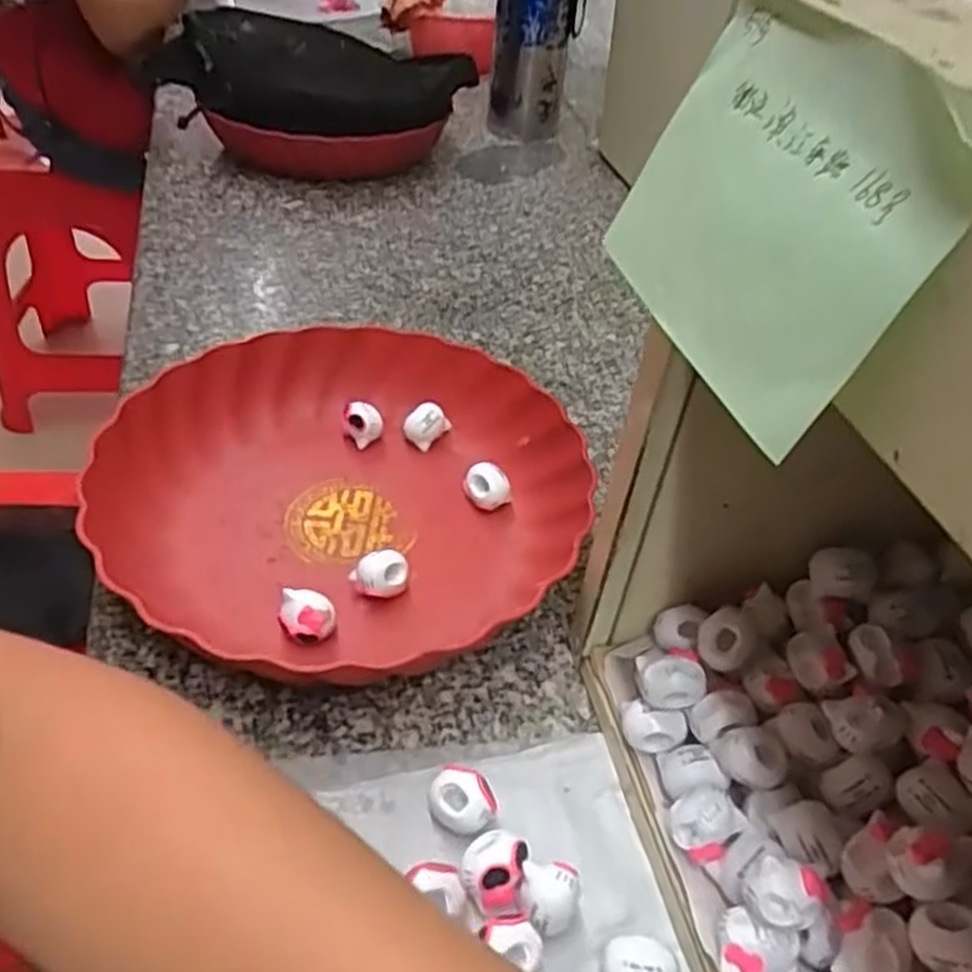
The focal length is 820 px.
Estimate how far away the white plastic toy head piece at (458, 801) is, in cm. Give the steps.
Opposite edges: (461, 764), (461, 837)
True span ≈ 2.8 cm
Span in pixels = 837 - 764 = 73 px
Depth = focal length * true span / span in pixels = 820 * 2.8 / 73 = 31.5 cm
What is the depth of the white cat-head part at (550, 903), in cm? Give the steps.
Opposite edges: (551, 862), (551, 938)
True span ≈ 2.7 cm
Span in pixels = 938 - 862 = 76 px
Depth = focal length * true span / span in pixels = 820 * 2.7 / 76 = 29.1 cm
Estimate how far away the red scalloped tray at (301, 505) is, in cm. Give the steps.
Opposite edges: (79, 505), (592, 505)
True span ≈ 26.6 cm
Span in pixels = 592 - 79 = 513 px
Depth = focal length * true span / span in pixels = 820 * 26.6 / 513 = 42.5 cm
